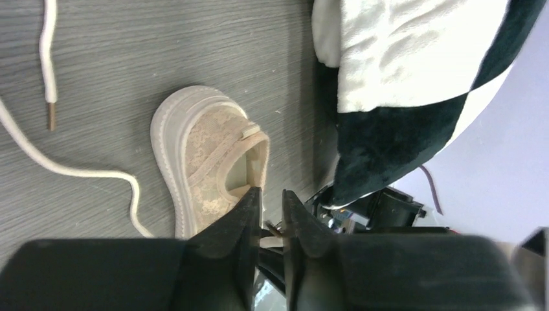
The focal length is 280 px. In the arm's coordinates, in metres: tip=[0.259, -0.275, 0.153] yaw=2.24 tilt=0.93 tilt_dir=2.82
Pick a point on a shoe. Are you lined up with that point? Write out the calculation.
Shoe: at (210, 145)
Where the gripper would land if it went straight down: (171, 145)
Error right in the picture ≈ 0.015 m
Error up in the picture ≈ 0.003 m
Picture right, in the arm's axes = (cos(yaw), sin(yaw)) = (cos(2.24), sin(2.24)) = (-0.620, 0.784)
Picture up, in the arm's axes = (-sin(yaw), cos(yaw)) = (-0.784, -0.620)
Move = error right · picture right + error up · picture up = 0.015 · (-0.620, 0.784) + 0.003 · (-0.784, -0.620) = (-0.012, 0.010) m
New position = tip + move = (0.259, -0.275) + (-0.012, 0.010) = (0.247, -0.265) m
Length of the move = √((-0.012)² + 0.010²) = 0.016 m
Lined up (within 0.02 m)? 0.016 < 0.02, so yes
